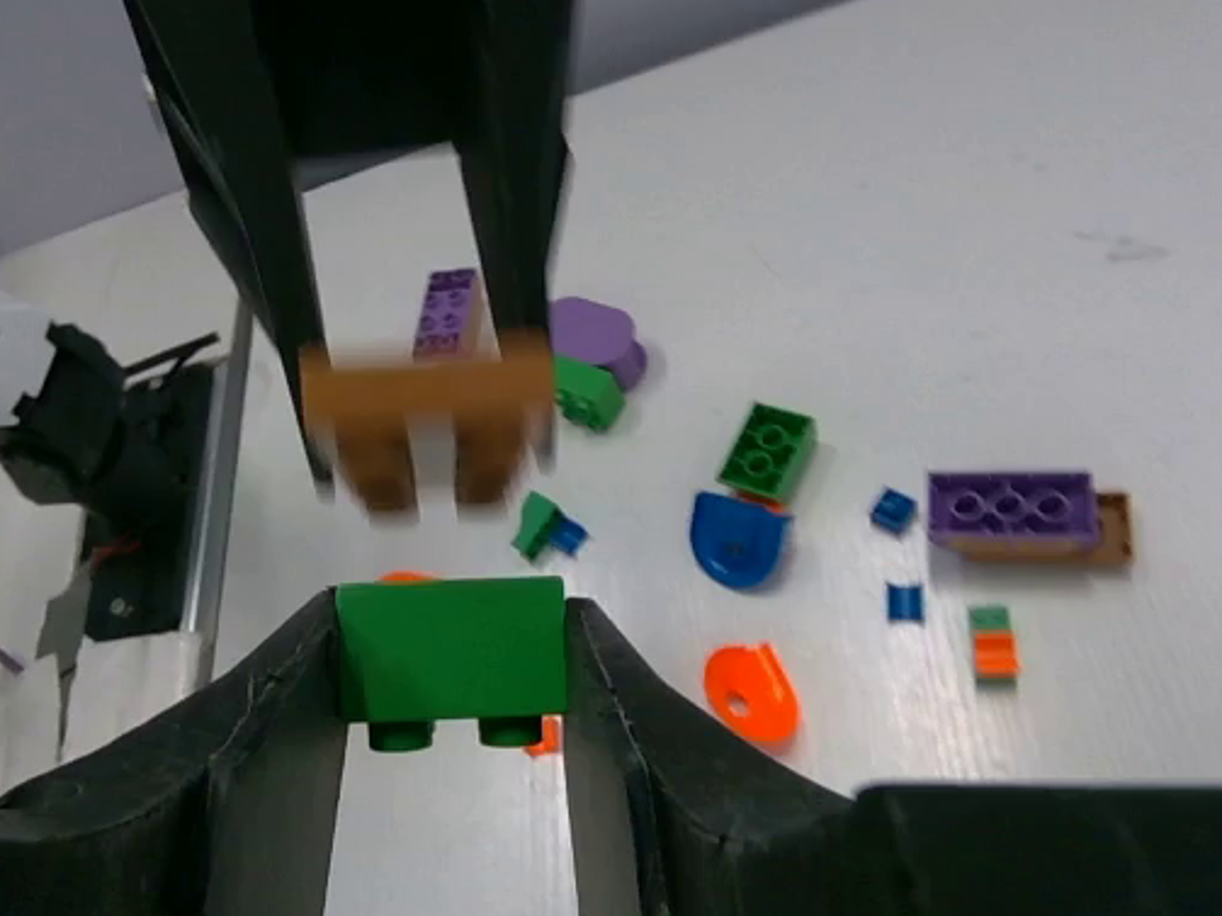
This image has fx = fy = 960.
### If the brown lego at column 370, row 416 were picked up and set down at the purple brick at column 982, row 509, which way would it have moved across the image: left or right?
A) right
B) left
A) right

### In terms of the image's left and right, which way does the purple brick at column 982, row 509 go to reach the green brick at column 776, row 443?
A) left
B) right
A) left

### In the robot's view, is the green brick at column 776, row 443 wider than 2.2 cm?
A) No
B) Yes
B) Yes

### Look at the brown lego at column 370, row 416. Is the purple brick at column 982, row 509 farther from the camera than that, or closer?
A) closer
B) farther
B) farther

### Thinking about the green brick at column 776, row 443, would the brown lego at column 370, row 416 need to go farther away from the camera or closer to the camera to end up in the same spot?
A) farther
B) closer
A) farther

